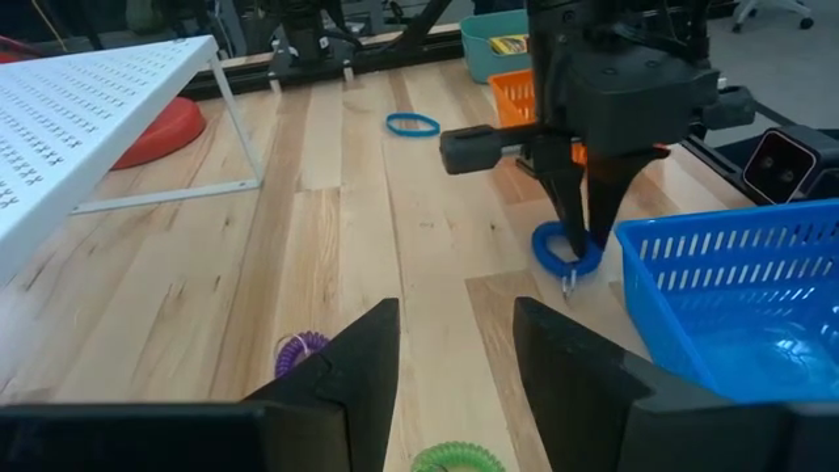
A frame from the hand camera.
Find the left/right offset of the blue basket at (732, 273) relative to the tips of the gripper. Answer in a sentence. Taken left-right from the claw, the blue basket at (732, 273) is located 0.173 m to the right.
Forward distance along the tool axis, fingertips to the blue basket at (732, 273)? Answer in a sentence. Counting only the direction the gripper points, the blue basket at (732, 273) is ahead of the jaw tips by 0.131 m.
